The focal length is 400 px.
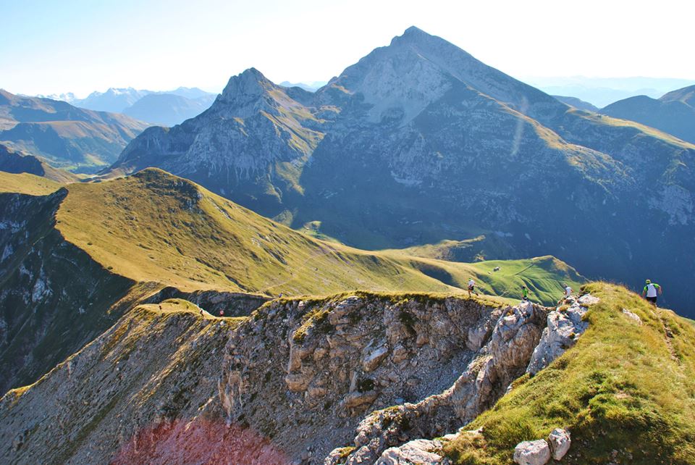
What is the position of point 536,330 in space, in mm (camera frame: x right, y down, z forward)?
(14069, 7290, 29766)

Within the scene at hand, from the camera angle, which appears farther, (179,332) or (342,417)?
(179,332)

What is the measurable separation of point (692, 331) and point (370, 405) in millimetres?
25675

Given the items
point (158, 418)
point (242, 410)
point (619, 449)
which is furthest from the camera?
point (158, 418)

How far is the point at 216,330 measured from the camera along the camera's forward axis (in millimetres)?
62750

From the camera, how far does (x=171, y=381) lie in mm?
59812

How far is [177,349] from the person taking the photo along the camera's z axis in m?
68.3

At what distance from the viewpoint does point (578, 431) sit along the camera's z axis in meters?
19.9

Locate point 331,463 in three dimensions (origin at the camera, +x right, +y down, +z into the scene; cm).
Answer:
(-127, 1804, 3133)

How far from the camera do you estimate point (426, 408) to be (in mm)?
31047

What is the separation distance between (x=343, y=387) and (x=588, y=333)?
24.1 metres

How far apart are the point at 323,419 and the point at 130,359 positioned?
52.4 meters

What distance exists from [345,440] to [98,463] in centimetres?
4297

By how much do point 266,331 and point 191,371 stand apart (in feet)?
55.3

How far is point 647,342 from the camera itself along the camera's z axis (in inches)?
961

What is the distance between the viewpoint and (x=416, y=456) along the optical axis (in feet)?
73.6

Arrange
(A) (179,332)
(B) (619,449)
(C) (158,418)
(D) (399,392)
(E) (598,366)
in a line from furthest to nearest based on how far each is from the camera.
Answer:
(A) (179,332) > (C) (158,418) > (D) (399,392) > (E) (598,366) > (B) (619,449)

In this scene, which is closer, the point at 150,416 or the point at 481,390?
the point at 481,390

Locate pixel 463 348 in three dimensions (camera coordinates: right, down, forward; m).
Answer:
(10.50, 10.43, 36.19)

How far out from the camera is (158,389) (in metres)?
59.9

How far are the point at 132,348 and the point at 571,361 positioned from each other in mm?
78998

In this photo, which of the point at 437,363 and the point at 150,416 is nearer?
the point at 437,363

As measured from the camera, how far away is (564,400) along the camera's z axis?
70.6ft
